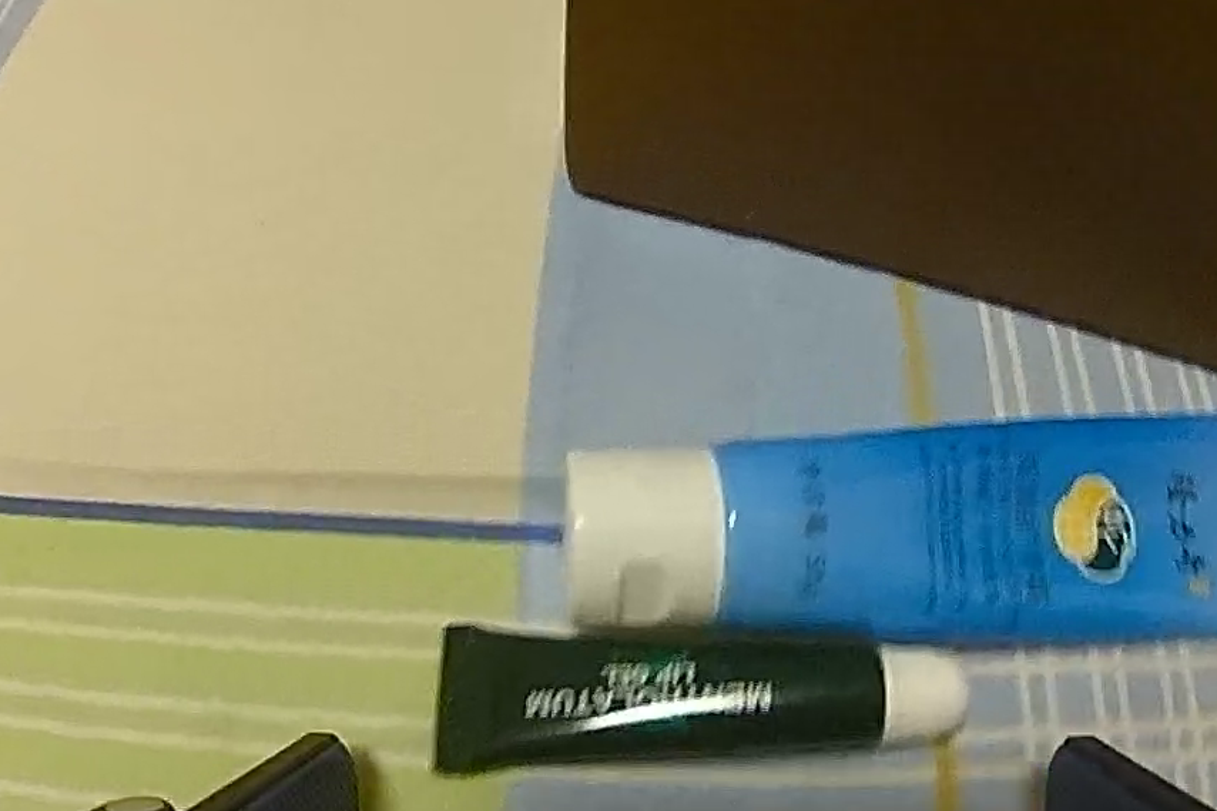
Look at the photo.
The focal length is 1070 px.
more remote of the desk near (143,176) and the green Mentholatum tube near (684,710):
The desk
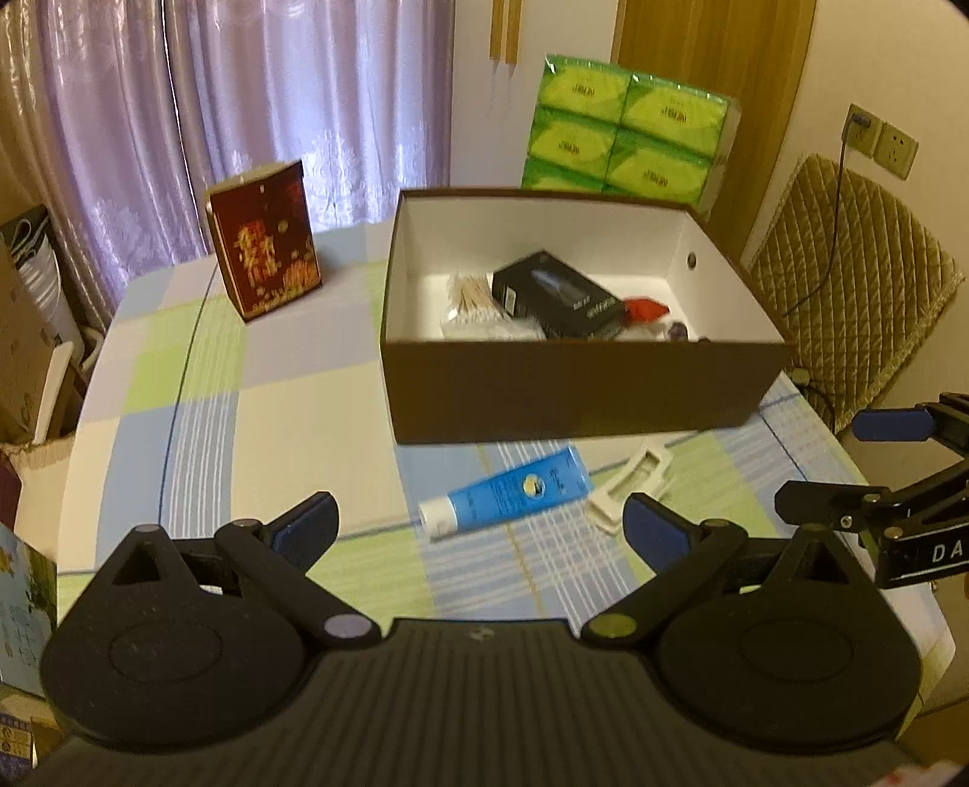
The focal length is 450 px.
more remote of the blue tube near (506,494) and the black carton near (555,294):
The black carton
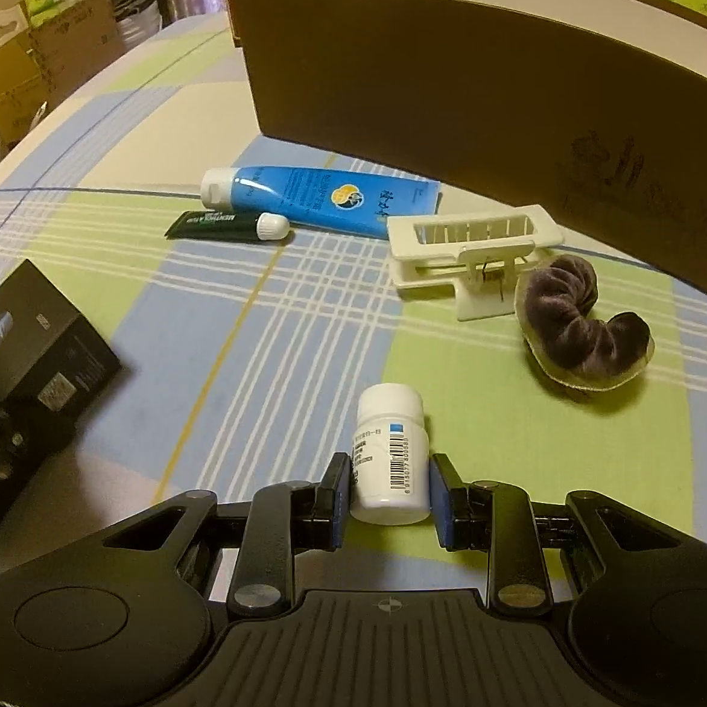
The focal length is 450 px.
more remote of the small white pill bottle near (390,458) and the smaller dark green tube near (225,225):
The smaller dark green tube
